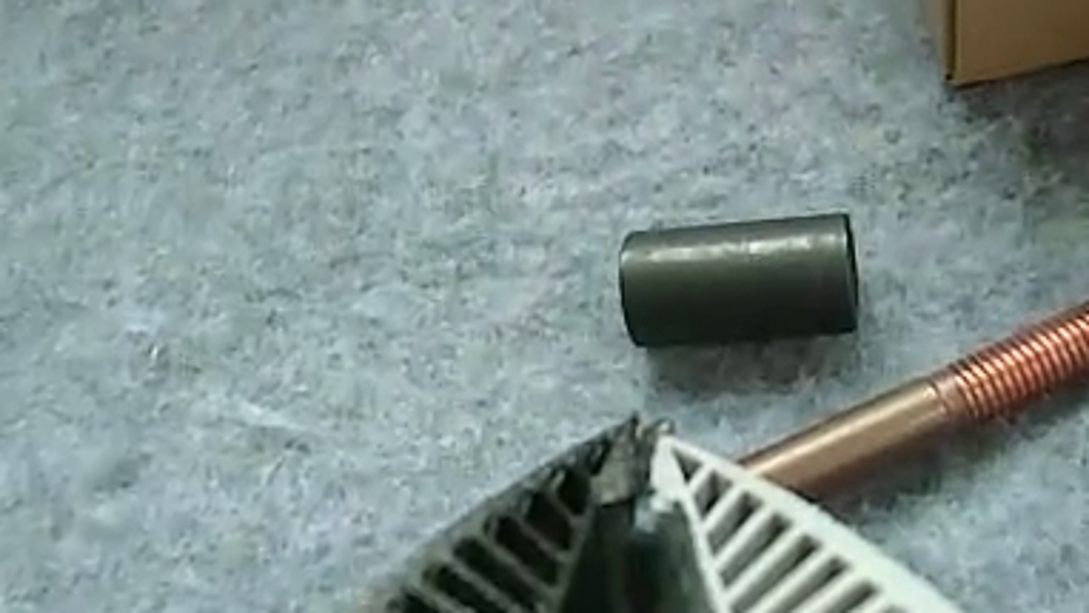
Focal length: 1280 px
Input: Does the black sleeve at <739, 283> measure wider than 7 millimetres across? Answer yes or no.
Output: yes
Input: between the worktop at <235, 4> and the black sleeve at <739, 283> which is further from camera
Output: The worktop, I'd say.
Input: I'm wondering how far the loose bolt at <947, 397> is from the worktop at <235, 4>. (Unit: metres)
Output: I'd say 0.162 metres.
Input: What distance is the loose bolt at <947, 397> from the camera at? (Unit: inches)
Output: That's 7.1 inches.
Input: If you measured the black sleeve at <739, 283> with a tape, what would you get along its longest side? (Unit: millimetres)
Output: About 35 millimetres, I think.
